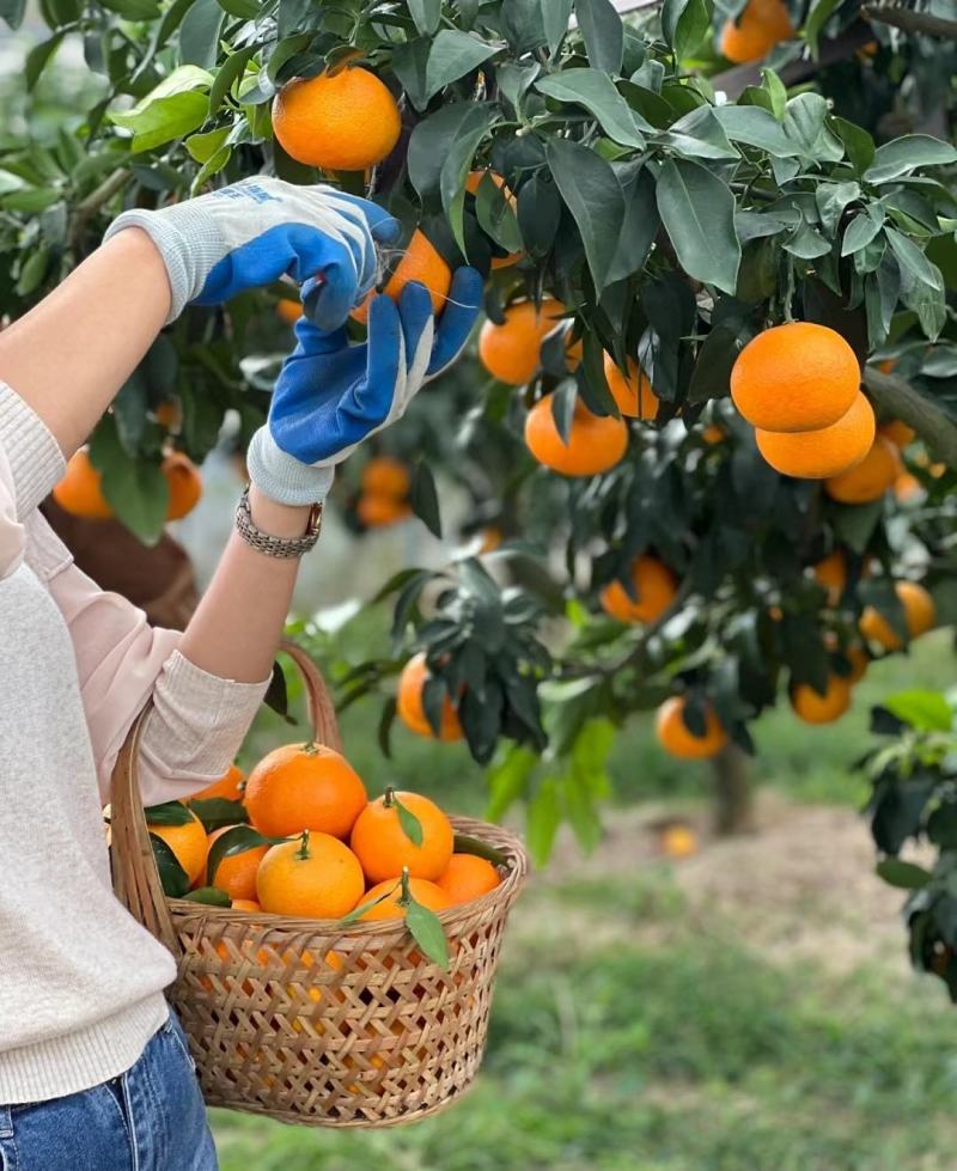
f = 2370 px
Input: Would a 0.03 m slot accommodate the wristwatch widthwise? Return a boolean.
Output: false
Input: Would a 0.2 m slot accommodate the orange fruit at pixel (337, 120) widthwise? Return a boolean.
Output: true
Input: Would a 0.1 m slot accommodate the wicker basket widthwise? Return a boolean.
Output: false
